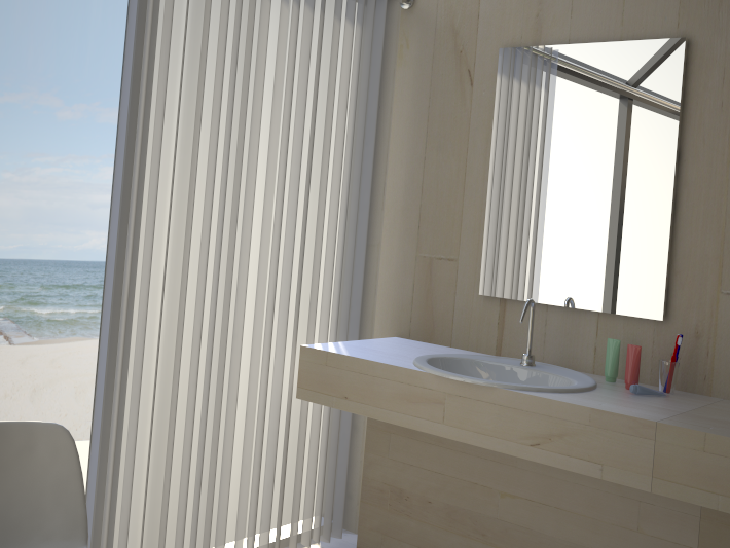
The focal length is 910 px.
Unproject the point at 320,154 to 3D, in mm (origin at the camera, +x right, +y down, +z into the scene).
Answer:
(-156, -416, 3149)

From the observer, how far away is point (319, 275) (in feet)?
10.4

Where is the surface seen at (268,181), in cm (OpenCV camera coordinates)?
(-31, -30, 294)

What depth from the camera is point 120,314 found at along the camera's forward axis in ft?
8.36

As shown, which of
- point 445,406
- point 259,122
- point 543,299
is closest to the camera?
point 445,406

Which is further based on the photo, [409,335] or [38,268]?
[38,268]

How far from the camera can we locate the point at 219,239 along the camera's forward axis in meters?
2.80

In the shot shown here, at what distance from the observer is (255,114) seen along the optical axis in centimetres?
287

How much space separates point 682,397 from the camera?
269cm

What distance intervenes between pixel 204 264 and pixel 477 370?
950mm

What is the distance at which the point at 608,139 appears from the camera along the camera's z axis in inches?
115

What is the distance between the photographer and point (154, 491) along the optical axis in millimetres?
2762

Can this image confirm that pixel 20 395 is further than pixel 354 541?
Yes

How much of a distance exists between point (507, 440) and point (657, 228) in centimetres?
82

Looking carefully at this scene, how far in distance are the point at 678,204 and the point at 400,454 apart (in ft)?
4.23

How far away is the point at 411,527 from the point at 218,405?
0.87 meters

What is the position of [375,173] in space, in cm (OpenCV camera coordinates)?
(4, -38, 340)

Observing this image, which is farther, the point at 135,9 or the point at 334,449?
the point at 334,449

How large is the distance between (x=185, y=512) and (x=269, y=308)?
68 centimetres

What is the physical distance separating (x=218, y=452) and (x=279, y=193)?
0.85 m

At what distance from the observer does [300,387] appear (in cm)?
305

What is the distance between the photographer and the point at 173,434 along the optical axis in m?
2.73

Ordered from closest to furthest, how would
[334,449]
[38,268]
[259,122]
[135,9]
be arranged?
[135,9], [259,122], [334,449], [38,268]
